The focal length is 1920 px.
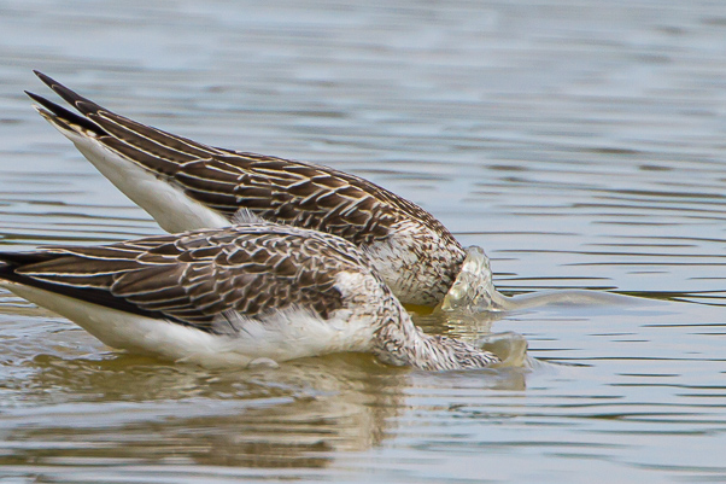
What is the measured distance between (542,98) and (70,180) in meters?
5.04

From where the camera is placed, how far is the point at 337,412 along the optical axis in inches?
394

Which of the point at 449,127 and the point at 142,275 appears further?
the point at 449,127

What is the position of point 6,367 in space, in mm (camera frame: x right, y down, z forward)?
(-1957, 689, 10497)

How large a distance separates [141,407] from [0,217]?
4609mm

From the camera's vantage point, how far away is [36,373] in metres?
10.4

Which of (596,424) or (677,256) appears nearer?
(596,424)

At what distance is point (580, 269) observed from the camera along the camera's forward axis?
13347 millimetres

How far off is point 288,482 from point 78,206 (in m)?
6.43

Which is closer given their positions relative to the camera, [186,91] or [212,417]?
[212,417]

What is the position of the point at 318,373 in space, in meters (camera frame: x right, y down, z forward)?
(-0.25, 0.74, 10.81)

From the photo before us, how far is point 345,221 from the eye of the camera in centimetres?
1282

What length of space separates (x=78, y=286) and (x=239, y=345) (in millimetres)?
973

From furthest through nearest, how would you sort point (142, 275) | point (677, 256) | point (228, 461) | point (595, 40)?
point (595, 40) > point (677, 256) > point (142, 275) > point (228, 461)

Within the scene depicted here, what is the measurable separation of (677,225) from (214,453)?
258 inches

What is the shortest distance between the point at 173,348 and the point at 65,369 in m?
0.61

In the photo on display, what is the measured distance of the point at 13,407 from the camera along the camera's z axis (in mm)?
9603

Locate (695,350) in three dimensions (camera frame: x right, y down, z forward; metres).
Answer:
(1.95, 0.64, 11.34)

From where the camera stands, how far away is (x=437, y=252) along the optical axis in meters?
12.8

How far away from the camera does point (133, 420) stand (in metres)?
9.50

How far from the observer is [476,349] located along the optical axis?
11185 millimetres

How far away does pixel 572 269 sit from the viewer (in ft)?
43.8

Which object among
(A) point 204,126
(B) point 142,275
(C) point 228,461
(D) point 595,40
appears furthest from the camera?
(D) point 595,40
